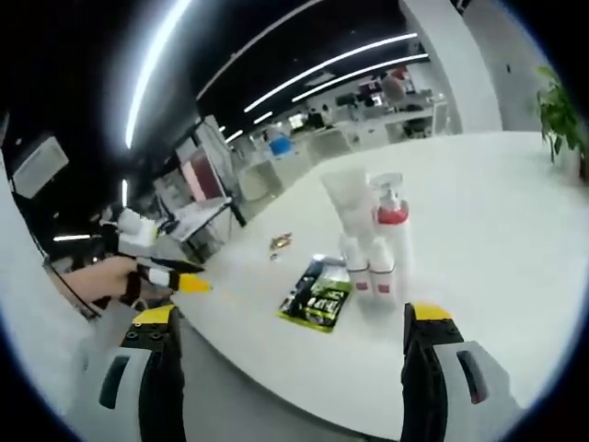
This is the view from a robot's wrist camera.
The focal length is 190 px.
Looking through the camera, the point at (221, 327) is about 34.3 centimetres away.
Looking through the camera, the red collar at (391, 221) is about 20.5 centimetres away.
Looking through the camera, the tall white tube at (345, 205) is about 24.2 centimetres away.
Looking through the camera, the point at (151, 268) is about 23.9 centimetres away.
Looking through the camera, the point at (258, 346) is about 27.1 centimetres away.
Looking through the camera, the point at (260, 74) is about 324.5 centimetres away.
